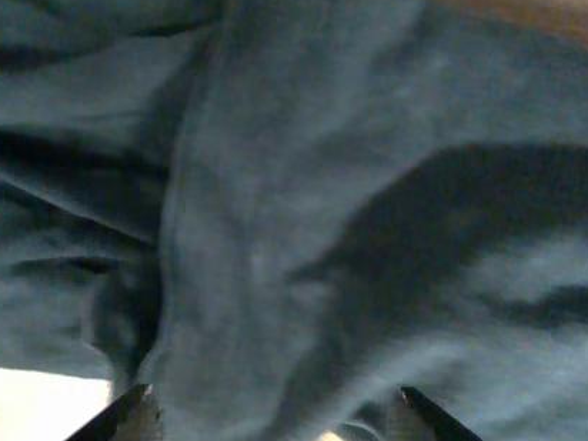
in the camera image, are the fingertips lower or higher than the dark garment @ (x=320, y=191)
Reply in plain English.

The fingertips are lower in the camera image.

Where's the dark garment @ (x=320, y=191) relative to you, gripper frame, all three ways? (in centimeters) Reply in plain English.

That's 1.5 cm to the right, 2.2 cm up and 7.4 cm forward.

